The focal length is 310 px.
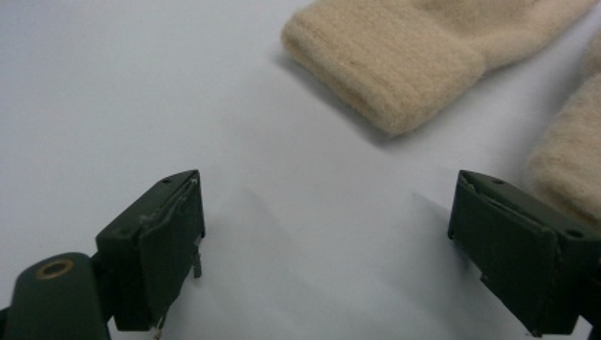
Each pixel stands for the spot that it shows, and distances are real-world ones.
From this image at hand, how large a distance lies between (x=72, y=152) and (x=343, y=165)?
0.349ft

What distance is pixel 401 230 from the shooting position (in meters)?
0.103

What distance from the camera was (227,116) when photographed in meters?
0.128

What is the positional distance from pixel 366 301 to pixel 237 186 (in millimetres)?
58

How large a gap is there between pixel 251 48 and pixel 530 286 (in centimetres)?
14.0

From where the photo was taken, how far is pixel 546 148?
9.6 cm

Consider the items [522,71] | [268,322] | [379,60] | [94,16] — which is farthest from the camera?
[94,16]

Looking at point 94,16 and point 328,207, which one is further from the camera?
point 94,16

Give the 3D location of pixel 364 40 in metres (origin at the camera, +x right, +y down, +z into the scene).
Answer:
(0.027, -0.053, 0.125)

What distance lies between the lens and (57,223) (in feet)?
0.346

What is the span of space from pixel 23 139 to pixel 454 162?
171 mm

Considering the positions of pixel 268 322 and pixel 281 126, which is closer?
pixel 268 322

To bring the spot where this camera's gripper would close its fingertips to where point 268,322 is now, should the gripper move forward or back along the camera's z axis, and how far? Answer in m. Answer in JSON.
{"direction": "back", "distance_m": 0.023}

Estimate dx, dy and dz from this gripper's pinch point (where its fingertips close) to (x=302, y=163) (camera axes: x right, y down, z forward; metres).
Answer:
(-0.008, -0.011, 0.004)

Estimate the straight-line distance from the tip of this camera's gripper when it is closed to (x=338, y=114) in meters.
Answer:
0.037

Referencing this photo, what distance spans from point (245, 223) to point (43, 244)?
0.068m

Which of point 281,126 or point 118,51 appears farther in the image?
point 118,51

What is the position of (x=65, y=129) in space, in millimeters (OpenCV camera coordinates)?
(-96, -17, 126)

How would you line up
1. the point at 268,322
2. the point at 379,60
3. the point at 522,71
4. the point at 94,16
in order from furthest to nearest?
the point at 94,16 > the point at 522,71 > the point at 379,60 > the point at 268,322

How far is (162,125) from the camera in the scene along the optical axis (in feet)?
0.416

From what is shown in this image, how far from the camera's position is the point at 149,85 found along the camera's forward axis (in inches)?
5.44

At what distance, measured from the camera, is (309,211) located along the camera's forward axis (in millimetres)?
107

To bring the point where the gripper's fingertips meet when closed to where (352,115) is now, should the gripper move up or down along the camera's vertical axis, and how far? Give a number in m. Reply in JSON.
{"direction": "up", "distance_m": 0.031}

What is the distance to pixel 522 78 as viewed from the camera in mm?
139

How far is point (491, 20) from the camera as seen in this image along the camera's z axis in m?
0.138

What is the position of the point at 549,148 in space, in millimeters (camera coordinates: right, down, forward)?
(78, -7, 95)

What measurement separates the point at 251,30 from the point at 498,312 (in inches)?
6.15
